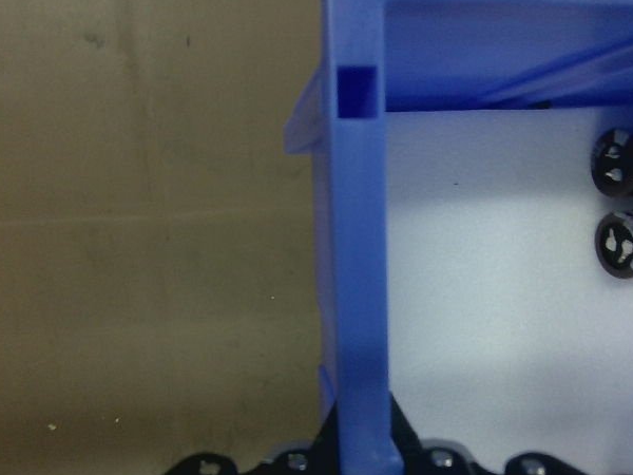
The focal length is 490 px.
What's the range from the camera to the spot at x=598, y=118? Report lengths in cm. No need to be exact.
I'd estimate 21 centimetres.
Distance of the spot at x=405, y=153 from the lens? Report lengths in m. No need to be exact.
0.20 metres from the camera.
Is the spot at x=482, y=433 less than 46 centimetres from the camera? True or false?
True
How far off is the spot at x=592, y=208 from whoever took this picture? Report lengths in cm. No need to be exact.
Roughly 21 centimetres.
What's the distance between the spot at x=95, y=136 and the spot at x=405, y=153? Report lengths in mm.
Around 239 millimetres.
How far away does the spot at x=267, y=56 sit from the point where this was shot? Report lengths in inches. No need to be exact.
14 inches.
